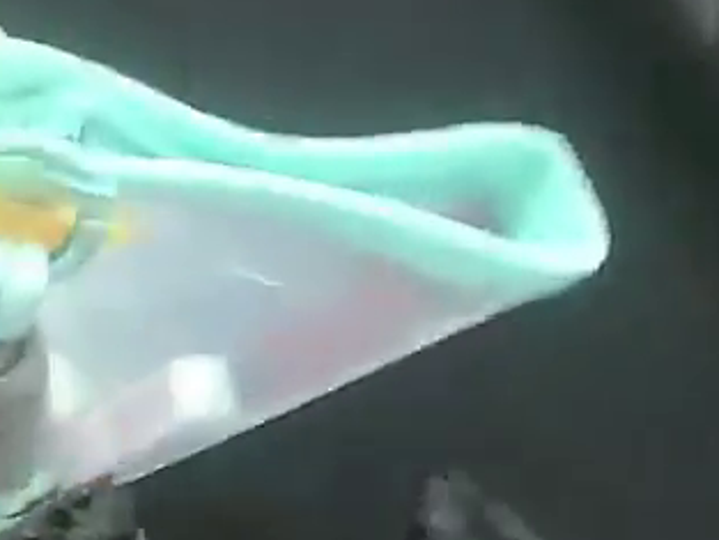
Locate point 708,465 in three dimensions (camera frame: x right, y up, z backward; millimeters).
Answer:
(140, -80, -444)

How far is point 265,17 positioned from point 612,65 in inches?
6.80

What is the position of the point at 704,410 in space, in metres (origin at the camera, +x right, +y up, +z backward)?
(0.141, -0.059, -0.455)

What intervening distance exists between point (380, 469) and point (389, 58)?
18.6cm

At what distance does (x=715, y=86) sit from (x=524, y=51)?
0.343ft

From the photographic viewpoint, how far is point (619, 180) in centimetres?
49.3

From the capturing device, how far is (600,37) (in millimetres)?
528

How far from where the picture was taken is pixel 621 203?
0.49 m

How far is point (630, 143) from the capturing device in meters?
0.51

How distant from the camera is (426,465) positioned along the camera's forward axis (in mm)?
394

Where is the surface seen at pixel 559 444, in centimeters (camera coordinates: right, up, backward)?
(7.8, -6.9, -42.0)

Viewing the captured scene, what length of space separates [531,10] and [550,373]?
184 mm

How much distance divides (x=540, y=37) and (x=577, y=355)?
0.521 feet

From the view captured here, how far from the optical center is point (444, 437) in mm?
402

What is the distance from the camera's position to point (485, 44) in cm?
49.7

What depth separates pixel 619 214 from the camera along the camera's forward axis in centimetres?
48.4

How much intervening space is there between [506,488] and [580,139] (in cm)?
17.3

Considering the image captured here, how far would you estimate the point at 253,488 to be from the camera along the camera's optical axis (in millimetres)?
363
